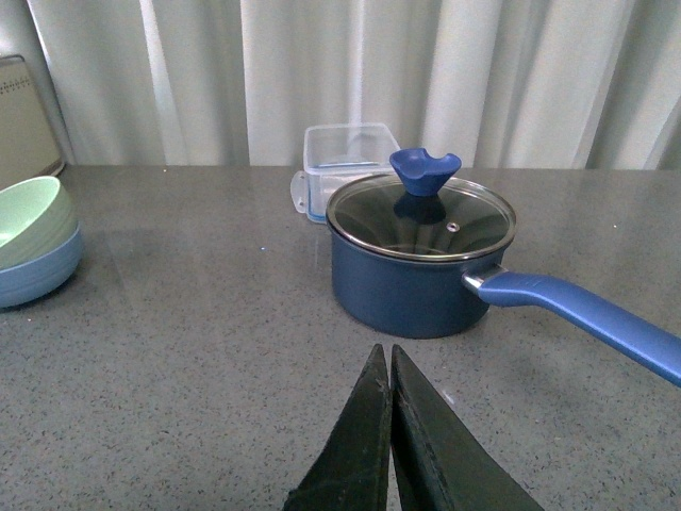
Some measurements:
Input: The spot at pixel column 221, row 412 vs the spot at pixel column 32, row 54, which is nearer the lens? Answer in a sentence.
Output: Pretty sure it's the spot at pixel column 221, row 412.
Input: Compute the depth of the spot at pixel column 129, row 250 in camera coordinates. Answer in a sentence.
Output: It's roughly 50.2cm from the lens.
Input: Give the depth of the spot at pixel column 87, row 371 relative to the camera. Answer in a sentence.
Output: Its depth is about 34.1cm.
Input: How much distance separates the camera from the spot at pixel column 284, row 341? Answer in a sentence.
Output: Its depth is about 37.1cm.
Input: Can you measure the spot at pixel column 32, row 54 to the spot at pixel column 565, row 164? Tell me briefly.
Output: 89.2cm or so.
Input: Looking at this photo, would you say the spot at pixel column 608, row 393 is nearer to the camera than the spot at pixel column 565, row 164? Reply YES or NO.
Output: YES
